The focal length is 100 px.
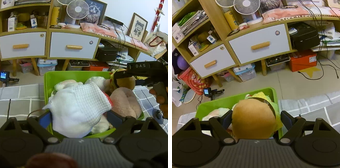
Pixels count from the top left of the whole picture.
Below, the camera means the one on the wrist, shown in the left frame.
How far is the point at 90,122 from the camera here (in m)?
0.118

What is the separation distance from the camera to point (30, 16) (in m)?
0.537

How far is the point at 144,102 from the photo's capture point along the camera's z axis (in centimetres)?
37.3

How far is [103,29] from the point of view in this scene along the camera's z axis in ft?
2.418

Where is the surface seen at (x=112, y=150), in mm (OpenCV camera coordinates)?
(17, 40, 46)

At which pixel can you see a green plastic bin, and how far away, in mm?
[65,77], 307 mm

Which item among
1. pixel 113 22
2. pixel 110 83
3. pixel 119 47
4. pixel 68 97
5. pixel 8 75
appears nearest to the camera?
pixel 68 97

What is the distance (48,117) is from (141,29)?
57.82 inches

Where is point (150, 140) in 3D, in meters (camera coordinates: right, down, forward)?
(0.048, 0.039, 0.047)

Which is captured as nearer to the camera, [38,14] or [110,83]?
[110,83]

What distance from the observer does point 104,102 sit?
0.125 m

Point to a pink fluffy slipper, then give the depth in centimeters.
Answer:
(125, 102), 19.0 centimeters

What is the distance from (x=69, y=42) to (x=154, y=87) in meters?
0.635

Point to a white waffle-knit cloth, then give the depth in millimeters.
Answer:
[78, 103], 125 millimeters

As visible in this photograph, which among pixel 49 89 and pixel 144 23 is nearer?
pixel 49 89

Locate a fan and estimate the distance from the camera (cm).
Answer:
[77,11], 63.5 cm

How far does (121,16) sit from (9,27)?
1097 millimetres

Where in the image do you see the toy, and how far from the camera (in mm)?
[126,81], 237 mm

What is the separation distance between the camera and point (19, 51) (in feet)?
1.843

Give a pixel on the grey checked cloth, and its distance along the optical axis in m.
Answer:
(7,103), 0.216 m

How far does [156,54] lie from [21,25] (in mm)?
1536

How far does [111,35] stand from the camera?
75.2cm

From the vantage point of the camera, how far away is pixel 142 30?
1014 millimetres
